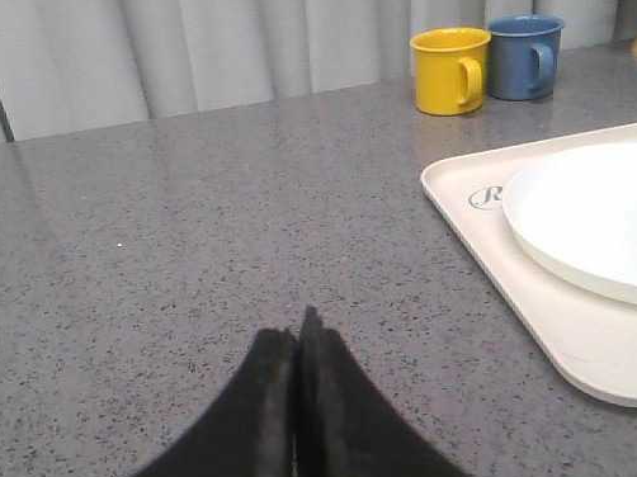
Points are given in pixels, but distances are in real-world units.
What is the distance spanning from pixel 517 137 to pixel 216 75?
1.114ft

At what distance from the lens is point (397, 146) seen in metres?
0.579

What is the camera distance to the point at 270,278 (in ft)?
1.352

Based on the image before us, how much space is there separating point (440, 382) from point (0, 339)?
26.9cm

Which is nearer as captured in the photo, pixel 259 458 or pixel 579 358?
pixel 259 458

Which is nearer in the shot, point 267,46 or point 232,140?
point 232,140

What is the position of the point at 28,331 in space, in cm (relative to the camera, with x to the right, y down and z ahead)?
(-18.3, 5.9, 39.0)

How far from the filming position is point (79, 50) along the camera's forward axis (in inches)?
25.85

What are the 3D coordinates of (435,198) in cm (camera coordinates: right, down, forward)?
(8.6, -2.9, 46.1)

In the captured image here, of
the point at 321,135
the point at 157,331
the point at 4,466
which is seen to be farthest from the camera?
the point at 321,135

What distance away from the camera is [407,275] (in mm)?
399

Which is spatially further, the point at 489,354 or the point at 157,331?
the point at 157,331

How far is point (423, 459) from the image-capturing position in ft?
0.248

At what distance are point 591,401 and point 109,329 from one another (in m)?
0.272

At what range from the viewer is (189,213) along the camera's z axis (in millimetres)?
504

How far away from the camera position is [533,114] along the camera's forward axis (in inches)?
23.88

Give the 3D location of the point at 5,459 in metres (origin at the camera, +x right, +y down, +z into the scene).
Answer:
(-0.153, 0.108, 0.303)

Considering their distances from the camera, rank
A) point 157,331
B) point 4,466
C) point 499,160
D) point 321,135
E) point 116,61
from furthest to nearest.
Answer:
1. point 116,61
2. point 321,135
3. point 499,160
4. point 157,331
5. point 4,466

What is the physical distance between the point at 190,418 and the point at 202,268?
13.9 cm

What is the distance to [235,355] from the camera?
0.350m

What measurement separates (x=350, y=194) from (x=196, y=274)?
0.147 m

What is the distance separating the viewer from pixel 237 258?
43.8 centimetres

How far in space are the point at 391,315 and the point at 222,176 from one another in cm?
25.5
